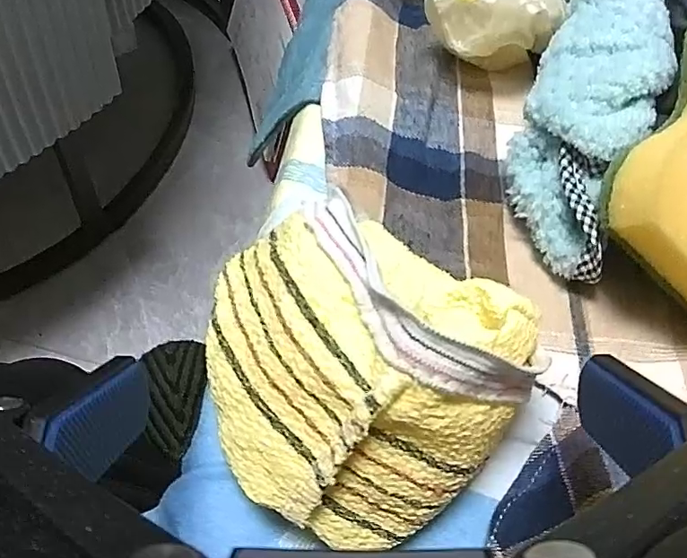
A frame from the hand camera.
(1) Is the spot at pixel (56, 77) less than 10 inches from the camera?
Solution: No.
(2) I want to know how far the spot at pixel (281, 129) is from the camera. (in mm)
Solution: It's roughly 290 millimetres from the lens.
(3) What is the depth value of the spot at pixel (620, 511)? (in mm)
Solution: It's 69 millimetres away.
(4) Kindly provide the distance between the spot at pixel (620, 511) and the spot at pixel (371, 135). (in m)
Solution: 0.182 metres
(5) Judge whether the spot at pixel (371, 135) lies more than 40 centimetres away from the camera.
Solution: No.
